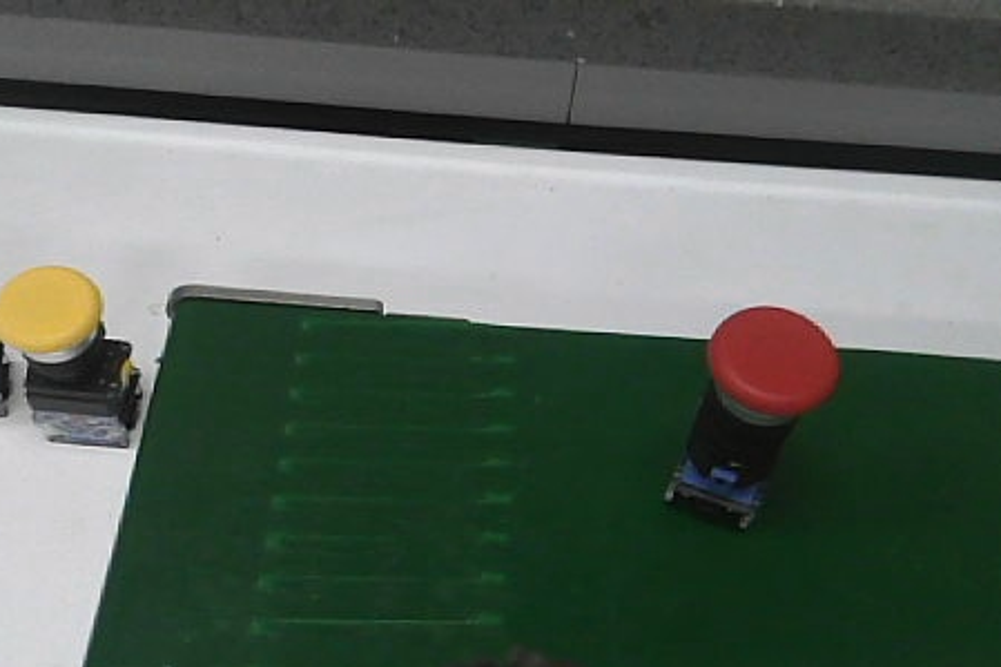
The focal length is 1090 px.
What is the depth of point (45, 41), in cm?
52.2
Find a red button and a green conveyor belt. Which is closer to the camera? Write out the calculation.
Red button: at (774, 362), depth ≈ 32.3 cm
Green conveyor belt: at (377, 500), depth ≈ 37.8 cm
Comparison: 32.3 < 37.8
Answer: red button
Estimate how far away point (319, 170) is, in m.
0.54
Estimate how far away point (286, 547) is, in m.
0.37
